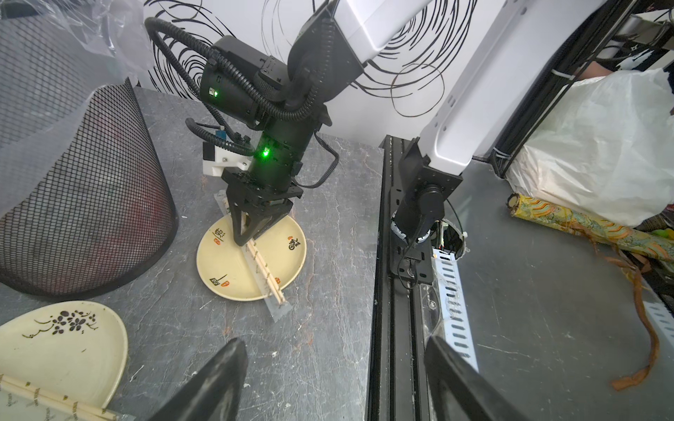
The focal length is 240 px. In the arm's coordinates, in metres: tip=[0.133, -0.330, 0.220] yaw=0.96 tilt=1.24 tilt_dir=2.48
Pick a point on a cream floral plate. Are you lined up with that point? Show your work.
Cream floral plate: pixel (64, 345)
Where the gripper would land if it went straight down: (304, 414)
Error right in the image ≈ -0.261 m
Error up in the image ≈ 0.049 m
Image right, in the arm's axes = (cos(yaw), sin(yaw)) = (cos(0.96), sin(0.96)) = (0.574, 0.819)
Image up, in the arm's axes = (-sin(yaw), cos(yaw)) = (-0.819, 0.574)
Move = error right × image right + error up × image up = -0.261 × (0.574, 0.819) + 0.049 × (-0.819, 0.574) = (-0.190, -0.186) m
New position = tip + move = (0.133, -0.330) + (-0.190, -0.186) = (-0.057, -0.516) m
Distance to move = √((-0.190)² + (-0.186)²) = 0.266 m
Lined up (within 0.02 m)? 0.266 ≥ 0.02, so no
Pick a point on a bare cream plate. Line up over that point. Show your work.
Bare cream plate: pixel (223, 269)
Where the gripper would land if it went straight down: (304, 414)
Error right in the image ≈ -0.127 m
Error up in the image ≈ 0.147 m
Image right, in the arm's axes = (cos(yaw), sin(yaw)) = (cos(0.96), sin(0.96)) = (0.574, 0.819)
Image up, in the arm's axes = (-sin(yaw), cos(yaw)) = (-0.819, 0.574)
Move = error right × image right + error up × image up = -0.127 × (0.574, 0.819) + 0.147 × (-0.819, 0.574) = (-0.193, -0.020) m
New position = tip + move = (0.133, -0.330) + (-0.193, -0.020) = (-0.060, -0.350) m
Distance to move = √((-0.193)² + (-0.020)²) = 0.194 m
Lined up to begin with (within 0.02 m)? 0.194 ≥ 0.02, so no
